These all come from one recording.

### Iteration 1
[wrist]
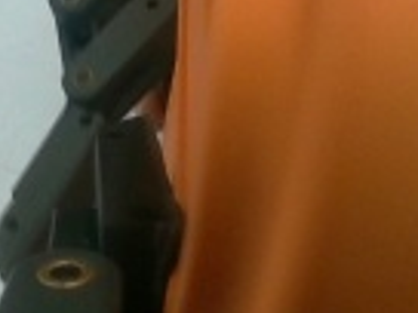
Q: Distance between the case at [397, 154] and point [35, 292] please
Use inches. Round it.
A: 2
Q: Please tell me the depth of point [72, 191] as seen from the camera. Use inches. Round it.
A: 5
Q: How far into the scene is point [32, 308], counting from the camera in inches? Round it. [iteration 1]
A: 3
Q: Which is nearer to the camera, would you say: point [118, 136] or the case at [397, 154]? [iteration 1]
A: case at [397, 154]

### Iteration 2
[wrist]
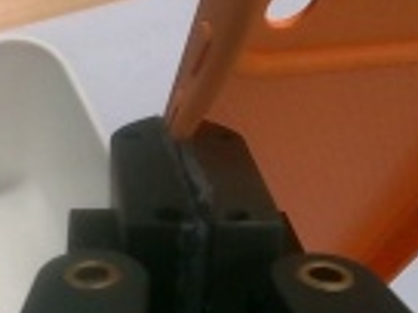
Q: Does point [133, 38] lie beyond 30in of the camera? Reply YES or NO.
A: NO
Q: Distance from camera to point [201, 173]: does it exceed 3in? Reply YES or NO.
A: YES
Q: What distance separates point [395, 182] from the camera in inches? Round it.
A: 7
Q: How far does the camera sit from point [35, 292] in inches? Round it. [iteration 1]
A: 3
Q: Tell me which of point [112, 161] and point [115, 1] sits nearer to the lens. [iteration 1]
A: point [112, 161]
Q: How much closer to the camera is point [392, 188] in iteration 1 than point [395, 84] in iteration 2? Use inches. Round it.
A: 4
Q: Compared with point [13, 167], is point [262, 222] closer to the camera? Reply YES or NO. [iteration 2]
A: YES
